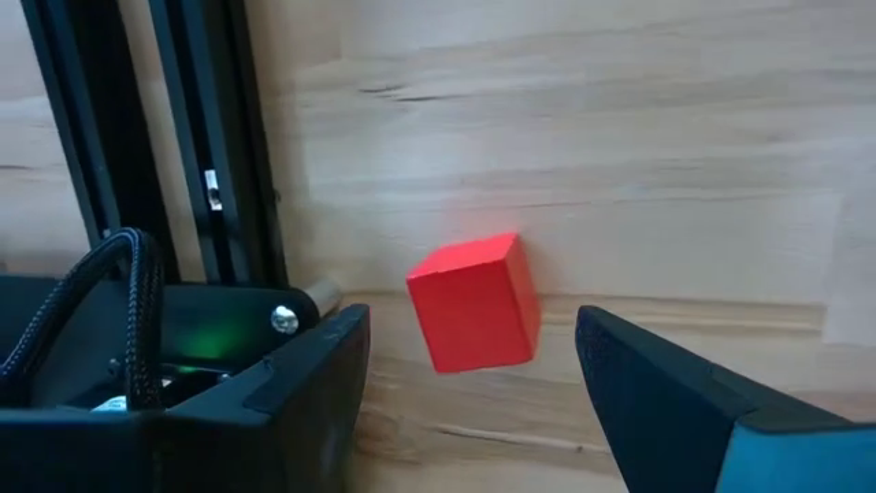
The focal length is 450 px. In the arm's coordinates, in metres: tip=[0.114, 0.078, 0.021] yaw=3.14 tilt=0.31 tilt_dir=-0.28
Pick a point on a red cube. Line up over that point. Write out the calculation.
Red cube: pixel (475, 304)
Spot straight below the gripper: (491, 310)
Gap right in the picture ~ -0.004 m
Gap up in the picture ~ 0.001 m
Picture right, in the arm's axes = (cos(yaw), sin(yaw)) = (cos(3.14), sin(3.14)) = (-1.000, 0.002)
Picture up, in the arm's axes = (-sin(yaw), cos(yaw)) = (-0.002, -1.000)
Move = gap right * picture right + gap up * picture up = -0.004 * (-1.000, 0.002) + 0.001 * (-0.002, -1.000) = (0.004, -0.001) m
Goal = tip + move = (0.114, 0.078) + (0.004, -0.001) = (0.118, 0.077) m
Distance to move = sqrt(0.004**2 + (-0.001)**2) = 0.004 m
Lined up already (within 0.02 m)? 0.004 < 0.02, so yes
